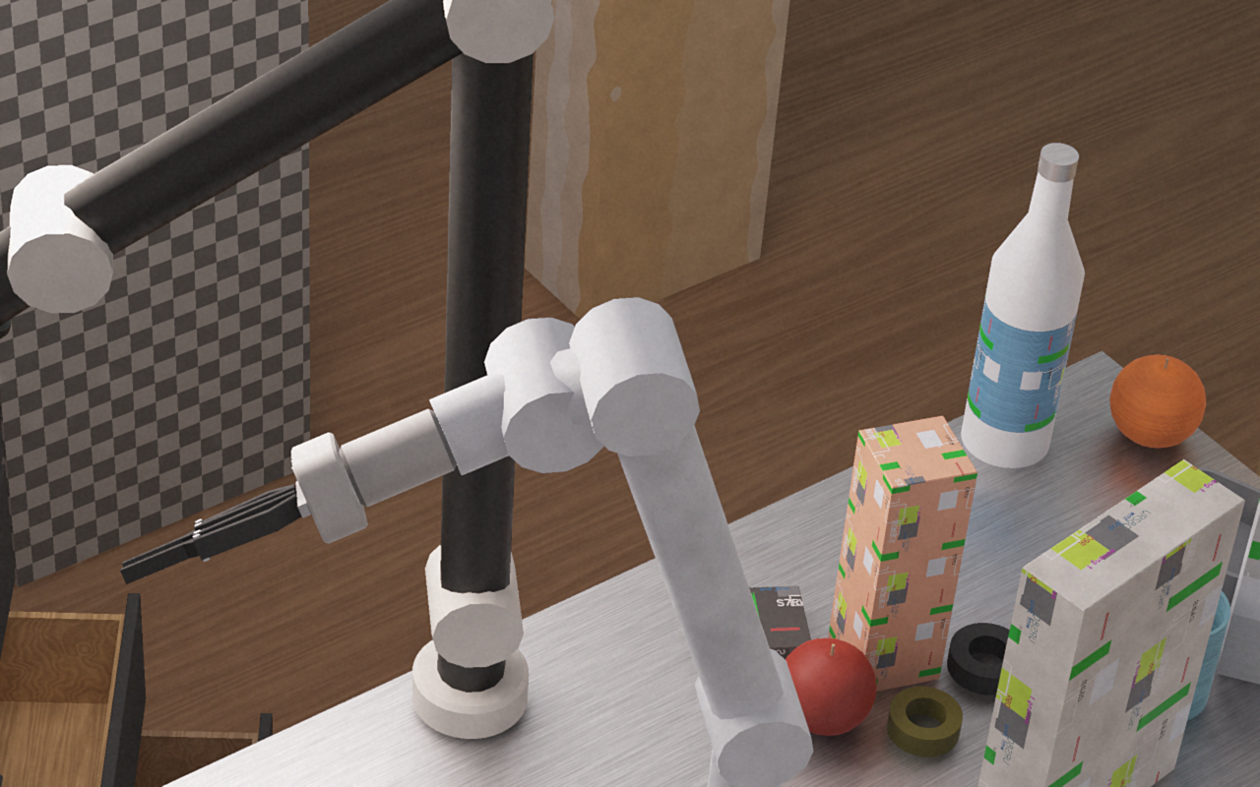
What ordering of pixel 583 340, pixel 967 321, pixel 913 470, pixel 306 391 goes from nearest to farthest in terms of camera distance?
pixel 583 340 < pixel 913 470 < pixel 306 391 < pixel 967 321

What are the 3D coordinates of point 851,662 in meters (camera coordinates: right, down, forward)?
(0.167, 0.203, 2.317)

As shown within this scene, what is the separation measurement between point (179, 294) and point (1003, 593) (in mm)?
1396

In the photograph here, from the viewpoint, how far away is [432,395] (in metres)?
4.01

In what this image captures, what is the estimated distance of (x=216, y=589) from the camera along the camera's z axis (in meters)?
3.71

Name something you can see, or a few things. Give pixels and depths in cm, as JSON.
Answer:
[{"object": "box", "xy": [903, 548], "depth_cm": 229.0}]

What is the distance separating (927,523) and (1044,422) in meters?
0.33

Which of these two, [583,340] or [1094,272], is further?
[1094,272]

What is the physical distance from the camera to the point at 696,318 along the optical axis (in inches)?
164.08

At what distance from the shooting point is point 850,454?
397.4 centimetres

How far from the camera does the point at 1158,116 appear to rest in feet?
15.10

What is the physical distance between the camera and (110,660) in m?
3.05

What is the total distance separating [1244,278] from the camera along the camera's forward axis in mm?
4313

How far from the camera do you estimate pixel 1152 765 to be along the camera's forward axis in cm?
230.9

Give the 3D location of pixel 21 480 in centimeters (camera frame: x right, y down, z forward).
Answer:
(-71.1, 10.2, 358.8)

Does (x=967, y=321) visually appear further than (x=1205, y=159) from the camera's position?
No

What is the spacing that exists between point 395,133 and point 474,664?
88.80 inches

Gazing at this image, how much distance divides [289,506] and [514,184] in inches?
10.52
